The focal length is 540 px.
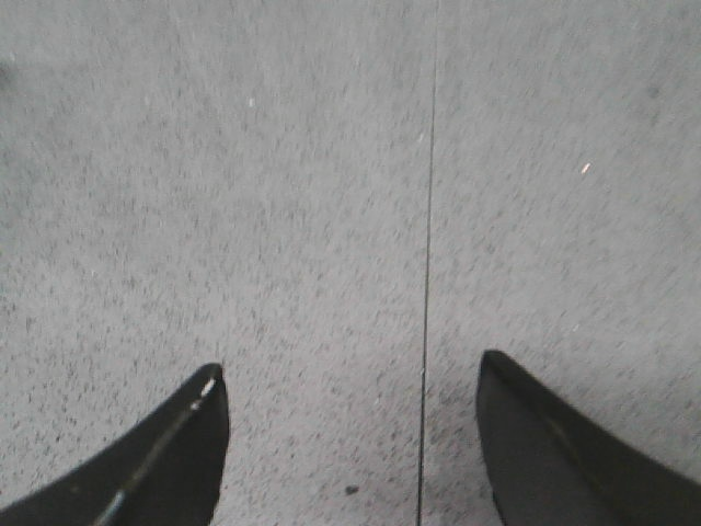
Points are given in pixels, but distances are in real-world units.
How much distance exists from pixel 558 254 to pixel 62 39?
1.604 ft

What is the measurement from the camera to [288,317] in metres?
0.369

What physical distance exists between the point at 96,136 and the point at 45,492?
449 mm

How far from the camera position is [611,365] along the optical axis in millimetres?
332

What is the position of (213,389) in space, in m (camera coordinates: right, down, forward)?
(-0.025, 0.026, 0.099)

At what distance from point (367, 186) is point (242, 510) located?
234 mm

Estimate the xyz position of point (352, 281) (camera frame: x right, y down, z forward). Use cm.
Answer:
(0.4, 2.1, 37.6)

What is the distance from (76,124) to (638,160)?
455 millimetres

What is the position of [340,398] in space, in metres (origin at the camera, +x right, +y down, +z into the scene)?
(-0.004, 0.093, 0.340)

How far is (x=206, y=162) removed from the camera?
438mm

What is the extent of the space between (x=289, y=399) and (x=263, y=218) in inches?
5.42

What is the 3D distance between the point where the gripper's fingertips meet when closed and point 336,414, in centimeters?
23.0

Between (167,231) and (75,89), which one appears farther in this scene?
(75,89)

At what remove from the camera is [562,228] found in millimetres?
377

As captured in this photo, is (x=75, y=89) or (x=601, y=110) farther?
(x=75, y=89)

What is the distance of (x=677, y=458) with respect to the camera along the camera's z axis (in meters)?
0.305

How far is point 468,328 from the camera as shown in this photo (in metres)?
0.352

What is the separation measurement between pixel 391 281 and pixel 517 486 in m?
0.281

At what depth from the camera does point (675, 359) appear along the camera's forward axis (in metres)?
0.329

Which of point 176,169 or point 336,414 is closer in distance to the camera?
point 336,414

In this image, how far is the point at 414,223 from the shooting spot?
0.392 m

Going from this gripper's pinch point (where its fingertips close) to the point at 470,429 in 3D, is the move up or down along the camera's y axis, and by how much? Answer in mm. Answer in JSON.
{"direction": "down", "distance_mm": 75}

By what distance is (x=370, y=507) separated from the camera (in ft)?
1.019

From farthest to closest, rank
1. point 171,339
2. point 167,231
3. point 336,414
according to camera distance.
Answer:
point 167,231
point 171,339
point 336,414

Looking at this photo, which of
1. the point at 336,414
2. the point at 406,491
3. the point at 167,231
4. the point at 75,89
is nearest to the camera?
the point at 406,491

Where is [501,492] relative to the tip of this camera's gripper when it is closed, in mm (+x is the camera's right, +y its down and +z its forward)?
(26, 13, -15)

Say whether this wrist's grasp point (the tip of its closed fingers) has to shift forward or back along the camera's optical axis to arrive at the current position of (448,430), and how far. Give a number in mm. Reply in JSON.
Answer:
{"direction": "forward", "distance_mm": 209}
